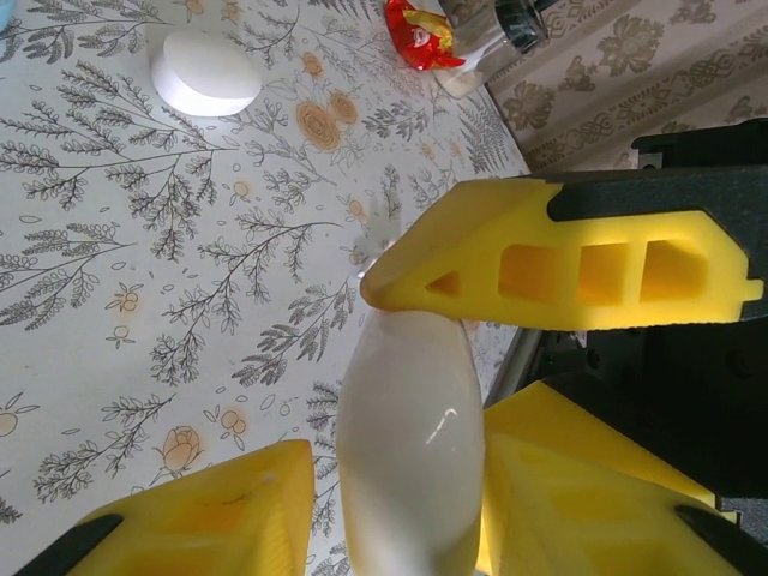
Would you say the white puck-shaped case near column 204, row 71 is wider than 3.9 inches?
Answer: No.
To get to the white pebble-like charging case near column 409, row 444, does the white puck-shaped case near column 204, row 71 need to travel up or down in the frame?
Answer: down
Is the white pebble-like charging case near column 409, row 444 at a larger or smaller distance from the camera than the white puck-shaped case near column 204, row 71? Say farther or closer.
Answer: closer
The white puck-shaped case near column 204, row 71: which way does the white pebble-like charging case near column 409, row 444 have to move to get there, right or left?
Answer: left
